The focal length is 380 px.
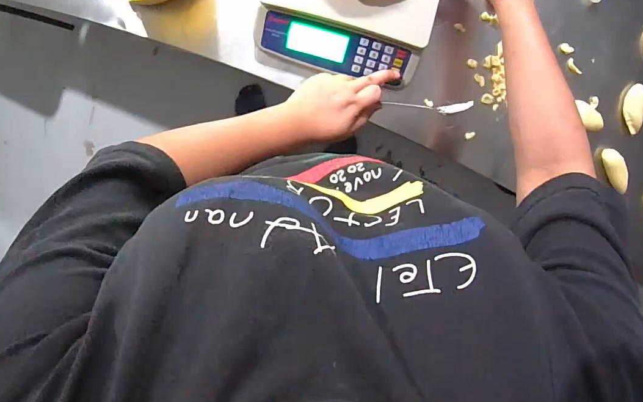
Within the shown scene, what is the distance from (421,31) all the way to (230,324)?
1.302ft

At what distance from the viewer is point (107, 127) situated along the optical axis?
134.0 cm

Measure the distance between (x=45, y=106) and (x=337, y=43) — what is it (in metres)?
1.556

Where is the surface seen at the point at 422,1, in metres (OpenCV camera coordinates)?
(0.125, -0.240, 0.398)

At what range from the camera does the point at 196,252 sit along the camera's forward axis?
0.531ft

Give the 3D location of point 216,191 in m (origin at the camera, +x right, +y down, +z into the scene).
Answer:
(-0.056, -0.005, 0.195)

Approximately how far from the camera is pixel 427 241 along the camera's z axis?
20.6cm

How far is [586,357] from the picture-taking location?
0.147 meters

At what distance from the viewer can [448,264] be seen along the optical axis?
0.639 feet

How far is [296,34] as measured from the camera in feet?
1.439

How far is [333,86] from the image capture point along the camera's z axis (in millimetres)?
420

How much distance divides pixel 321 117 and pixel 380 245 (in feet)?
0.773

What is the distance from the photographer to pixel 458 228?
0.206 m

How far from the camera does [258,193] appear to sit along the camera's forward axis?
0.197 metres

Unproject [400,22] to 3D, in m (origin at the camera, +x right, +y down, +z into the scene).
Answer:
(0.096, -0.212, 0.405)
